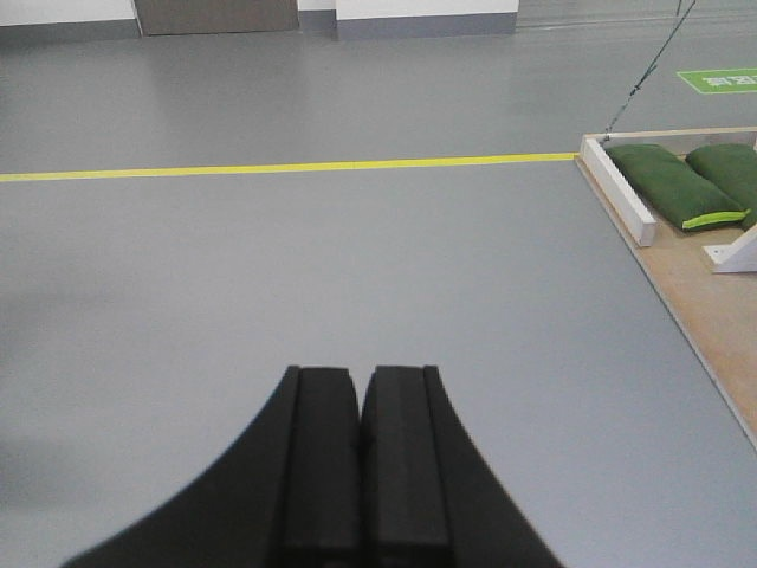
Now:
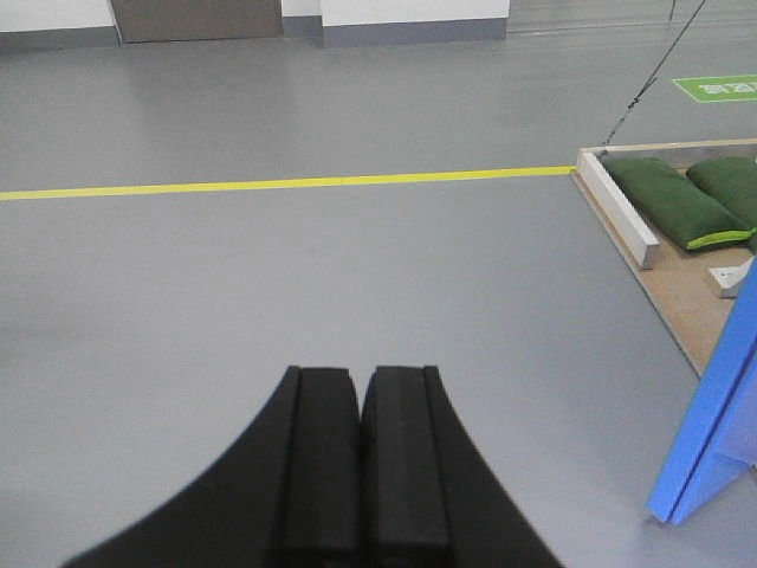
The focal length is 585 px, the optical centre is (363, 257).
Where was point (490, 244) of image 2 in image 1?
[494, 223]
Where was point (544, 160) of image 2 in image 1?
[549, 147]
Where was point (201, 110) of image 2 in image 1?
[219, 99]
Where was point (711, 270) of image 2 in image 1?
[705, 247]
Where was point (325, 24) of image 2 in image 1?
[339, 17]
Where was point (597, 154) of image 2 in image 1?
[600, 140]
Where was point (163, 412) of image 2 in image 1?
[186, 369]
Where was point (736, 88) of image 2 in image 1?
[738, 80]
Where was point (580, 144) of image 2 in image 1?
[584, 132]
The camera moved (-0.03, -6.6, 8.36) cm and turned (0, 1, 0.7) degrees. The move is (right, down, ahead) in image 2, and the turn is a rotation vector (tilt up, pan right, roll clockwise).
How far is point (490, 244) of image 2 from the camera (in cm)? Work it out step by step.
In image 1: (494, 223)
Lens distortion: small
Corrected for the turn = (494, 223) rotated by (0, -1, -0.7) degrees = (483, 222)
Shift in y = 222 − 244 = -22 px
Pixels from centre = 222 − 257 = -35 px
Depth = (focal length × move down − pixels from centre × move ahead) ÷ shift = (585 × (-6.6) − (-35) × 8.36) ÷ (-22) = (-3861 − (-292.6)) ÷ (-22) = -3568.4 ÷ (-22) = 162.2 cm
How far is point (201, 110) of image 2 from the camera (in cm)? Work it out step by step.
In image 1: (219, 99)
Lens distortion: small
Corrected for the turn = (219, 99) rotated by (0, -1, -0.7) degrees = (206, 100)
Shift in y = 100 − 110 = -10 px
Pixels from centre = 100 − 257 = -157 px
Depth = (focal length × move down − pixels from centre × move ahead) ÷ shift = (585 × (-6.6) − (-157) × 8.36) ÷ (-10) = (-3861 − (-1312.52)) ÷ (-10) = -2548.48 ÷ (-10) = 254.8 cm
